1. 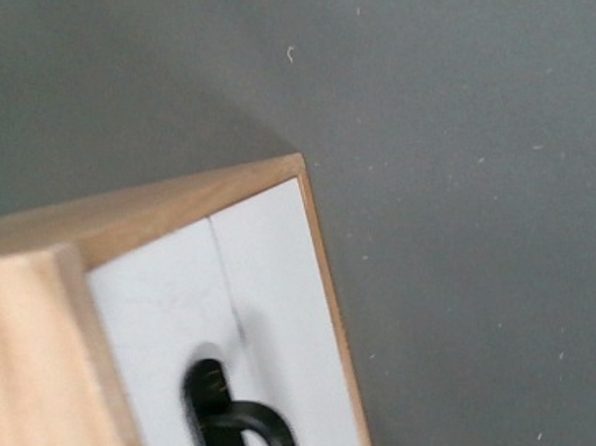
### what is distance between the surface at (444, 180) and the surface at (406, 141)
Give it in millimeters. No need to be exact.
31

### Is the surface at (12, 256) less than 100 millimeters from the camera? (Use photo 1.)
No.

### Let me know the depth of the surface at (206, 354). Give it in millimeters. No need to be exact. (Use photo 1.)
266

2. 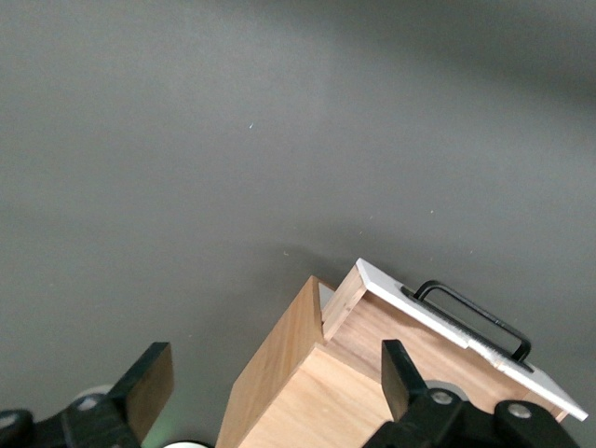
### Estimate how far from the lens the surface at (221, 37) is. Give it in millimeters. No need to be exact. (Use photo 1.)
392

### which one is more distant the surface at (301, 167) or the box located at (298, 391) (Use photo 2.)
surface at (301, 167)

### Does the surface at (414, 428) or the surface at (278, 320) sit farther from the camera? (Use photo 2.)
surface at (278, 320)

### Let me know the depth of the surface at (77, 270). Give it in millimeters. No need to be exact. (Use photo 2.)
600

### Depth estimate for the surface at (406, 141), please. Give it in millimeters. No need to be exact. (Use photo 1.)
363

